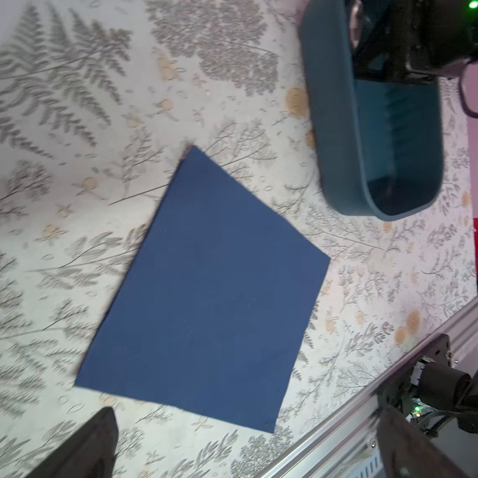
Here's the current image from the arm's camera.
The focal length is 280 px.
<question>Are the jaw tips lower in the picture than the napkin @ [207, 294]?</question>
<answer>yes</answer>
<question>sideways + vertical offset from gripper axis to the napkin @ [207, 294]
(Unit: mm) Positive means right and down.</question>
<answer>(-36, 53)</answer>
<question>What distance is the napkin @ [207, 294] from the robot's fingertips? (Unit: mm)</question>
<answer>170</answer>
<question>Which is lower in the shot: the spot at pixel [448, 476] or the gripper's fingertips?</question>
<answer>the spot at pixel [448, 476]</answer>
